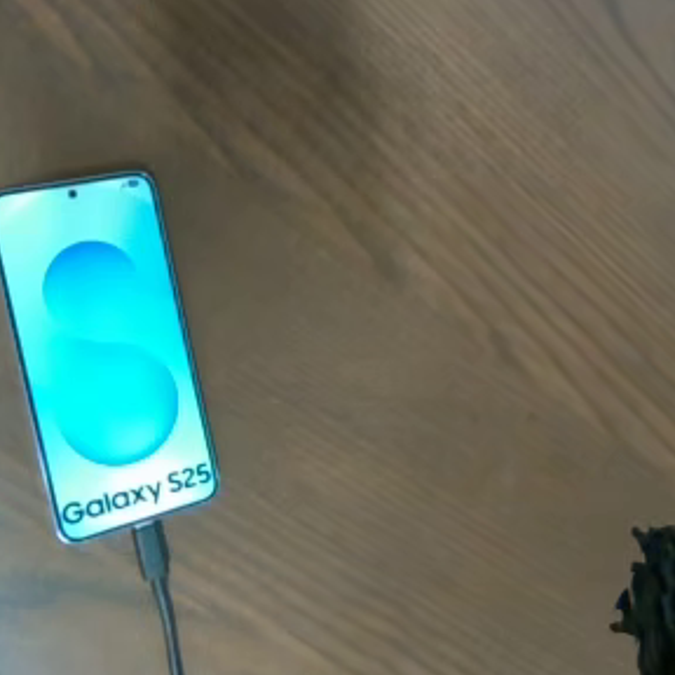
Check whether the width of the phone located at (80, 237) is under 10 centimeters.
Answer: yes
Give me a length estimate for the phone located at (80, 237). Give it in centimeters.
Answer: around 14.4 centimeters
